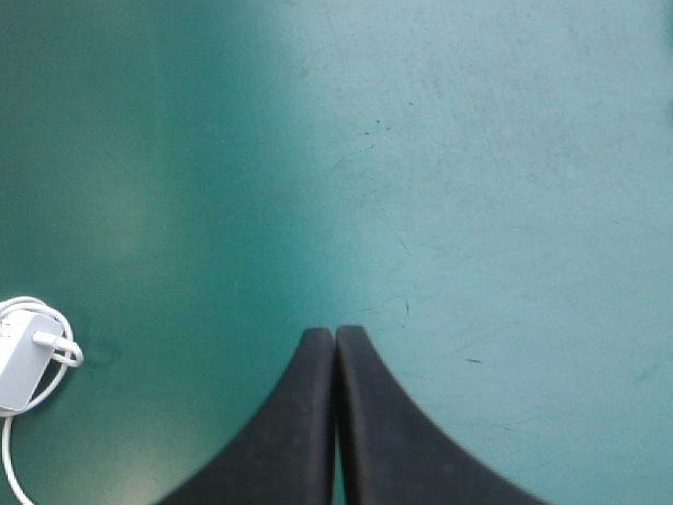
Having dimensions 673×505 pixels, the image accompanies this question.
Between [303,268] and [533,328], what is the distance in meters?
0.147

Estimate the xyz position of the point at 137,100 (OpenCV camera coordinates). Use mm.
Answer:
(-155, -119, 419)

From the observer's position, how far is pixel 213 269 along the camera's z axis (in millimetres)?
363

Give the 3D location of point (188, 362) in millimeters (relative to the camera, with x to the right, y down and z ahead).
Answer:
(-92, 68, 341)

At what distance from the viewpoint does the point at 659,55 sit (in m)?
0.405

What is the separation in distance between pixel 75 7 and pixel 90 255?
0.238 metres

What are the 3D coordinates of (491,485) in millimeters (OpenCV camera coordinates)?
(18, 27, 64)

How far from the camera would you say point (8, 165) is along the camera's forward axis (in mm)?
403

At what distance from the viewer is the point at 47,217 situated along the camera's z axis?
384 millimetres

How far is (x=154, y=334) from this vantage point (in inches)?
13.73

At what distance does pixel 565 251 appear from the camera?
13.89 inches

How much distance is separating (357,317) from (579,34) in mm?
282

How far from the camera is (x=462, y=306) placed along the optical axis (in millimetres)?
344

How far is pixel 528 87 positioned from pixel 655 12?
0.125 metres

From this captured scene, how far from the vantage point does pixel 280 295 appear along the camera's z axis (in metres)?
0.353

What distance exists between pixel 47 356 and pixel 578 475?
1.031 ft

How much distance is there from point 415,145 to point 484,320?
0.436 feet

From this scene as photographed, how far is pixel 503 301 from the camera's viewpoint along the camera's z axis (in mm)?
343
